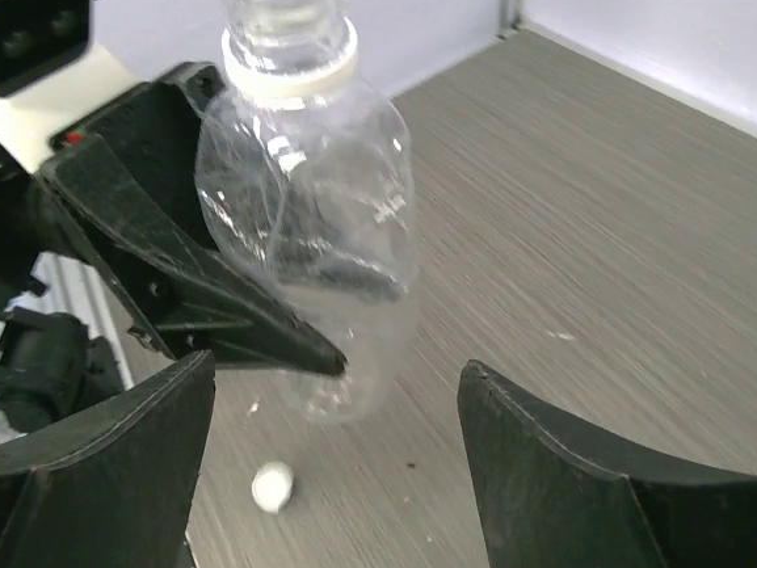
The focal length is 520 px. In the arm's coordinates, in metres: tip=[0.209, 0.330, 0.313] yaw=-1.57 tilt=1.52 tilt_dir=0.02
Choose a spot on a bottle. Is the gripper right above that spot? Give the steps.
Bottle: at (305, 181)
Where the gripper would land: (425, 566)
Error right in the image ≈ 0.003 m
Error up in the image ≈ 0.028 m
Image right, in the arm's axes = (cos(yaw), sin(yaw)) = (cos(-1.57), sin(-1.57)) = (0.001, -1.000)
Image up, in the arm's axes = (-sin(yaw), cos(yaw)) = (1.000, 0.001)
Move = error right · image right + error up · image up = 0.003 · (0.001, -1.000) + 0.028 · (1.000, 0.001) = (0.028, -0.003) m
New position = tip + move = (0.209, 0.330) + (0.028, -0.003) = (0.237, 0.327) m
Distance to move = √(0.028² + (-0.003)²) = 0.028 m
Lined up (within 0.02 m)? 0.028 ≥ 0.02, so no
